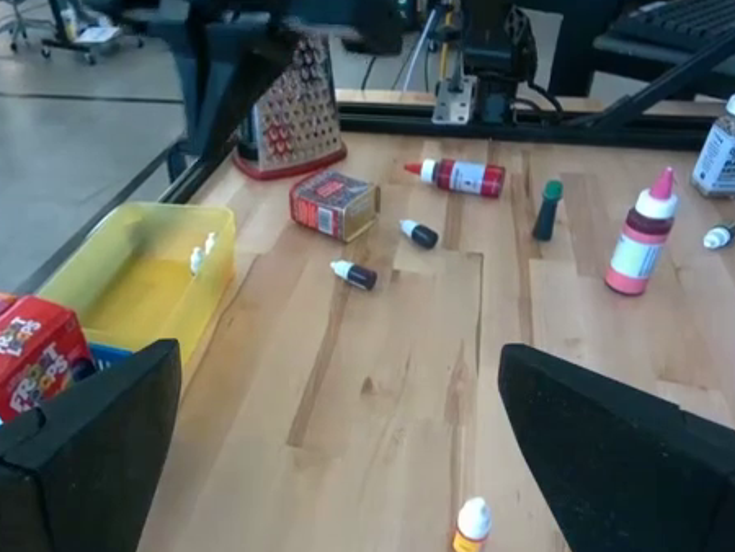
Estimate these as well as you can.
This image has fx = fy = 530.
I need to line up with the yellow tray located at column 151, row 275. How far sideways? -> Left by 14.4 cm
Ignoring left-right and up-down, how far ahead of the fingers along the tool axis is the yellow tray located at column 151, row 275? -> 36.2 cm
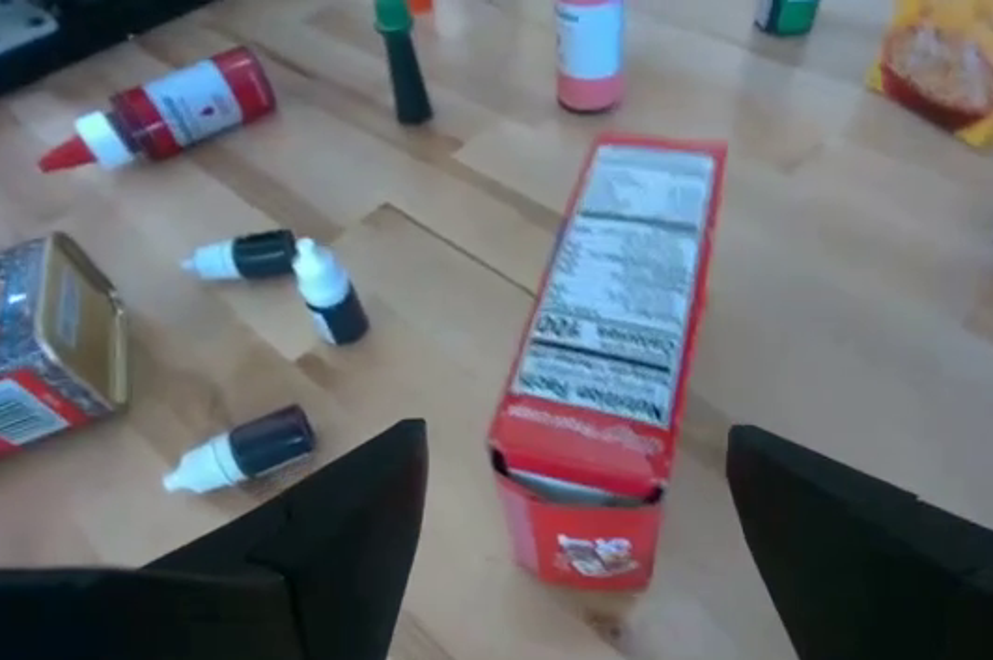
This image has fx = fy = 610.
I need to line up with the small red box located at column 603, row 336. How far sideways? -> Right by 0.9 cm
Ignoring left-right and up-down, how far ahead of the fingers along the tool axis is the small red box? -> 4.2 cm
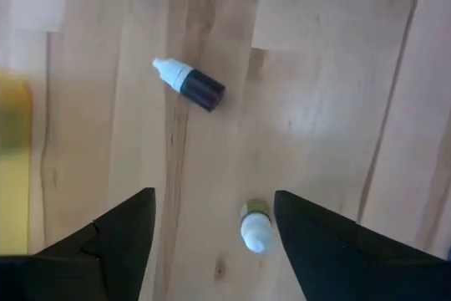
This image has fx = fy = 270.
I need to line up with the small white-capped bottle located at column 253, row 227. How far sideways? -> Right by 2.5 cm
Ignoring left-right and up-down, how far ahead of the fingers along the tool axis is the small white-capped bottle located at column 253, row 227? -> 3.1 cm
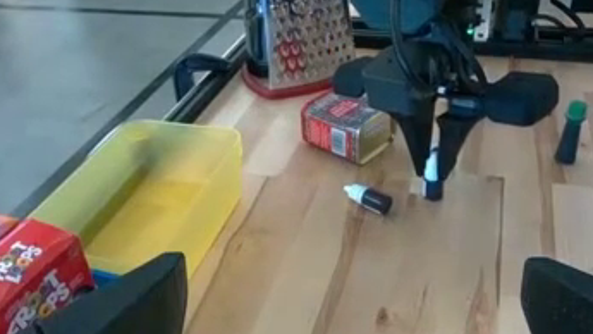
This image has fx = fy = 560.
Ignoring left-right and up-down, how far ahead of the fingers along the tool axis is the red tin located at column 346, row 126? -> 38.6 cm
